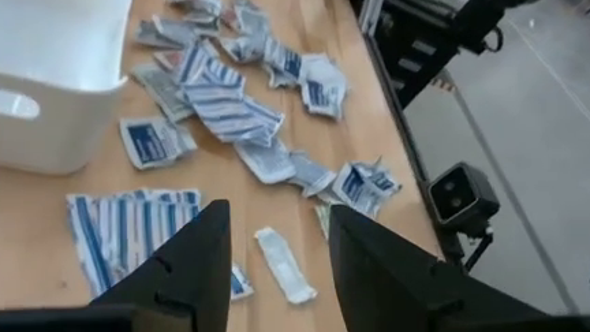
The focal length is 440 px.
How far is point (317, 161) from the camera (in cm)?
39.5
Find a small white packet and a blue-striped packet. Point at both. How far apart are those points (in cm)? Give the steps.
Small white packet: at (298, 290), depth: about 29.4 cm
Blue-striped packet: at (243, 293), depth: about 27.3 cm
Difference across the image: about 3.7 cm
Depth difference = 29.4 - 27.3 = 2.1 cm
Distance = sqrt(difference across the image^2 + depth difference^2) = sqrt(3.7^2 + 2.1^2) = 4.3 cm
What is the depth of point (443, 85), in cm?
262.4
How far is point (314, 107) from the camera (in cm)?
43.9
